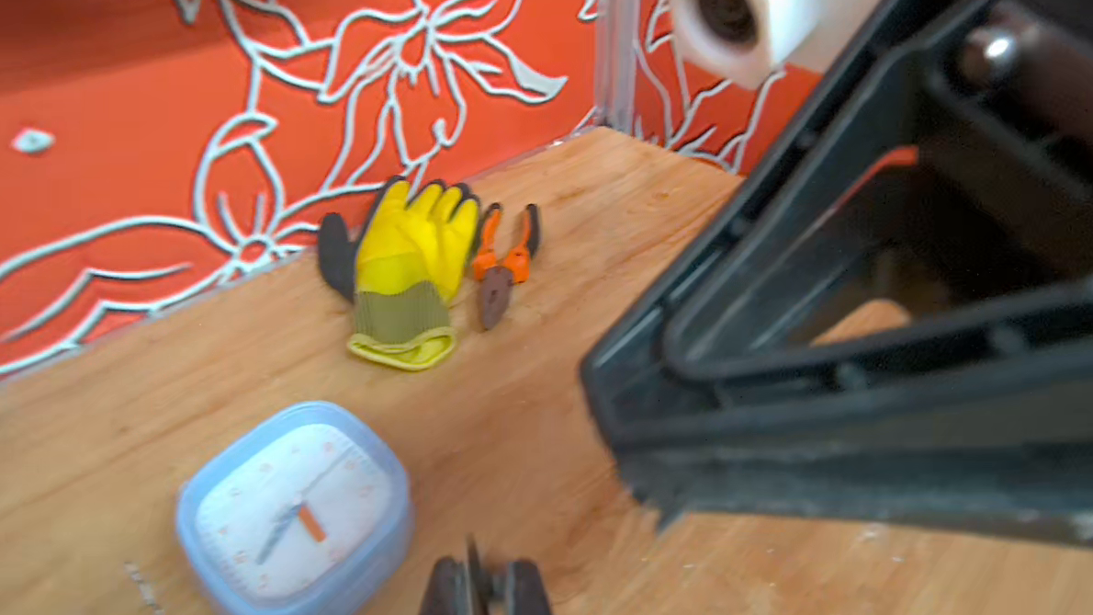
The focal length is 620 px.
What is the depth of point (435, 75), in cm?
61.4
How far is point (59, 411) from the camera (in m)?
0.390
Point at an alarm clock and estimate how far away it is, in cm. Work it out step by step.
Position in the image: (293, 522)
Endpoints: (232, 444), (362, 604)
Apparent size = √((362 − 232)² + (604 − 444)²) = 206 px
True size ≈ 9.4 cm
Depth = focal length × true size / apparent size = 620 × 9.4 / 206 = 28.3 cm
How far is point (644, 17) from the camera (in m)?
0.733
